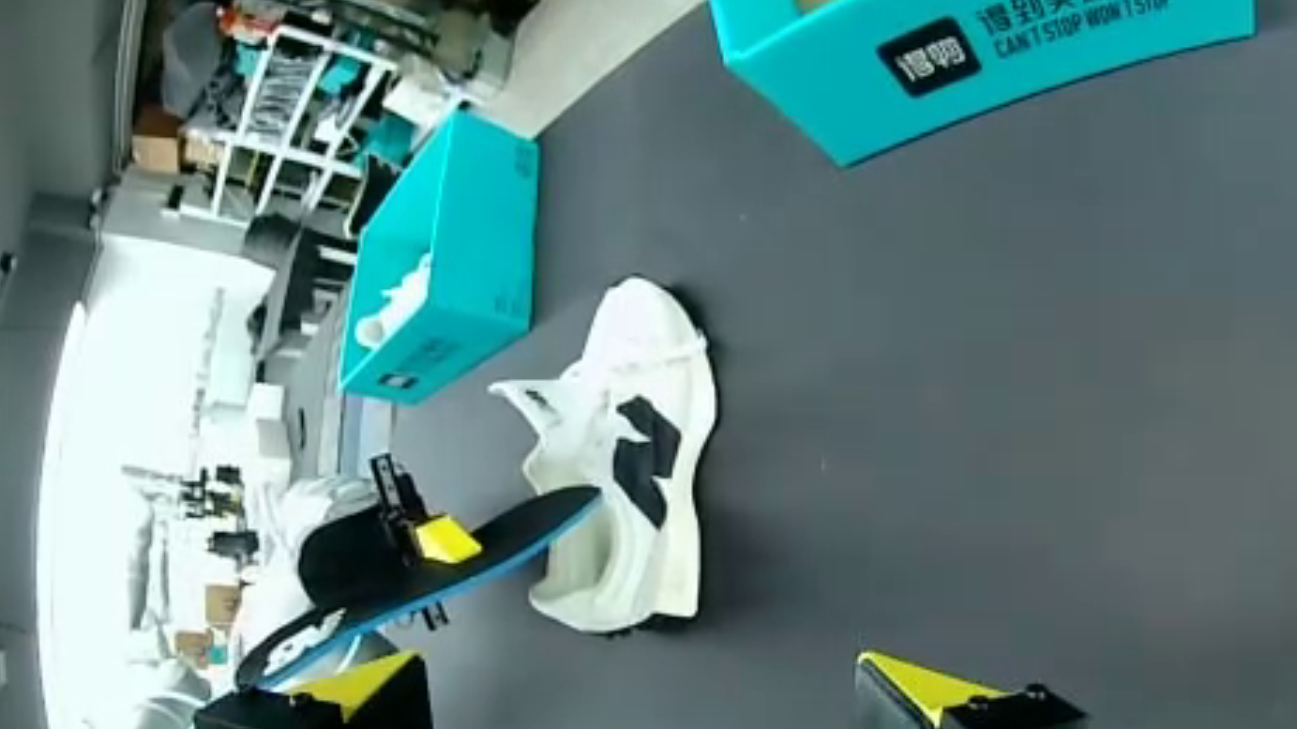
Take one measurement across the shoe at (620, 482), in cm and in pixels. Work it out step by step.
Physical span ≈ 24.4 cm
Edges: (591, 327), (646, 620)
Apparent span = √((646 − 591)² + (620 − 327)²) = 298 px
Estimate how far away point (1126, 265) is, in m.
0.24
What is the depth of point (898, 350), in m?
0.35
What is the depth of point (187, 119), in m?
2.53
